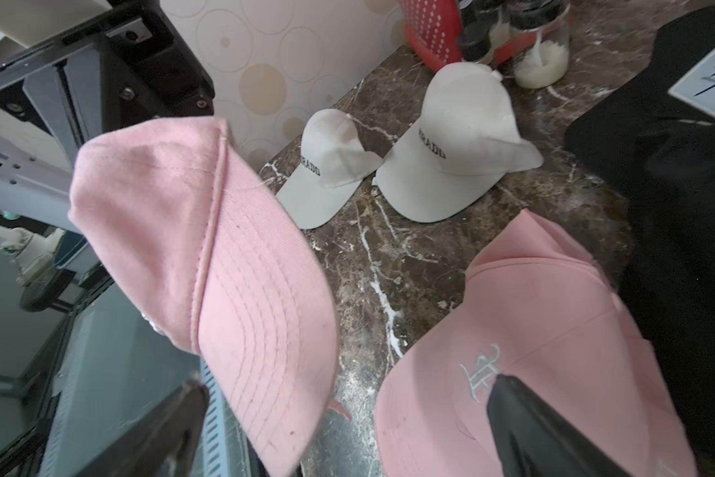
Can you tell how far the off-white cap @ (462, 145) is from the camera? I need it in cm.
Roughly 34.5 centimetres.

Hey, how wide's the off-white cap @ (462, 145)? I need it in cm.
Around 13.0 centimetres, I'd say.

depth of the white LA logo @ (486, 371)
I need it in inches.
Roughly 8.5 inches.

